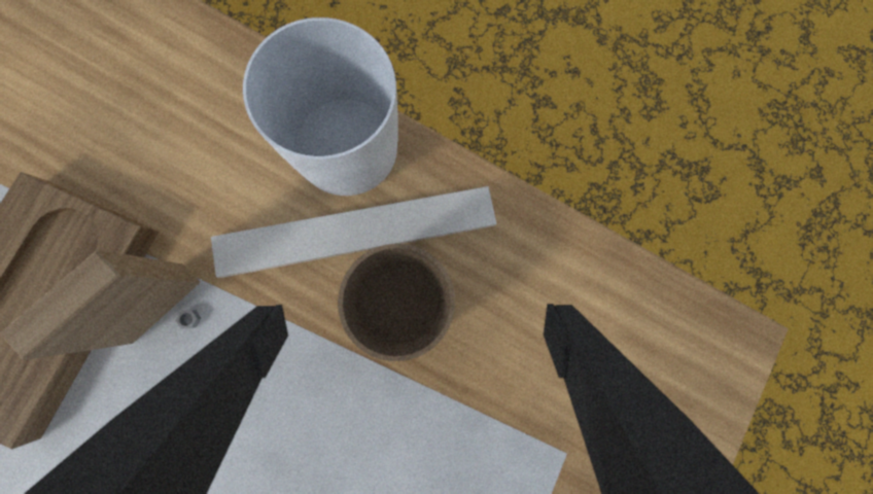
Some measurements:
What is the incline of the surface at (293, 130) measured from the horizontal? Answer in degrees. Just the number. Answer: 85
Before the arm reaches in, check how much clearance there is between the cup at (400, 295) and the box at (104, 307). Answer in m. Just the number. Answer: 0.085
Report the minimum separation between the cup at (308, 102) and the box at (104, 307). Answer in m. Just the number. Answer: 0.080
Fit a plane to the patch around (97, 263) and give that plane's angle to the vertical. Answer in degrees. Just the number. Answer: 89
